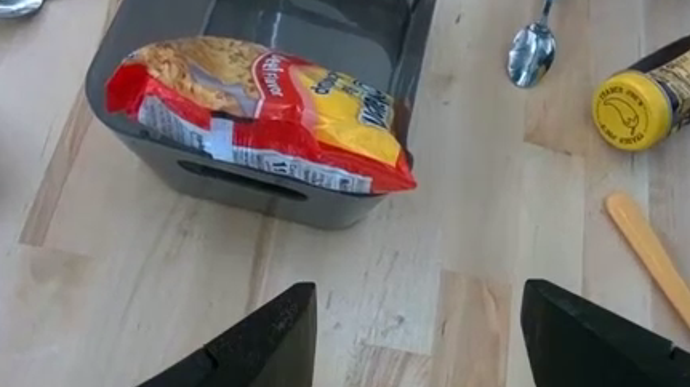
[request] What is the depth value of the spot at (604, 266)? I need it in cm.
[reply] I'd estimate 30.6 centimetres.
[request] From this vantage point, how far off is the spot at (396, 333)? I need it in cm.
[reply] Maybe 27.6 centimetres.
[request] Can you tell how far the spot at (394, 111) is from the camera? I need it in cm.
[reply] It's 25.0 centimetres away.
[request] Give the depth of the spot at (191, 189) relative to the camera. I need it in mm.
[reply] The spot at (191, 189) sits about 275 millimetres away.
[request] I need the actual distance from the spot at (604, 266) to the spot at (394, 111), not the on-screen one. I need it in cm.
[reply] Just about 16.8 centimetres.
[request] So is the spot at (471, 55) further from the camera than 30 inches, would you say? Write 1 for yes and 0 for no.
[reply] 0
